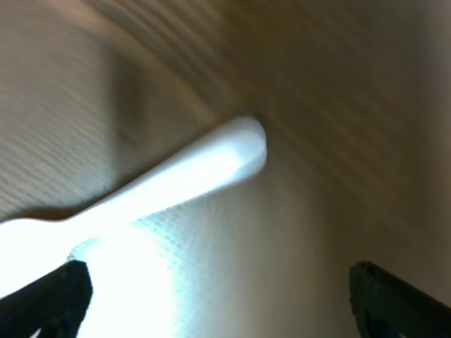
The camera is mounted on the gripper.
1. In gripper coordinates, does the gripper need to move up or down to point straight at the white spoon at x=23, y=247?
down
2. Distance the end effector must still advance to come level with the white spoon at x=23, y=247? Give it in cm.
4.8 cm
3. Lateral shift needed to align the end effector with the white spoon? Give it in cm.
left 9.5 cm
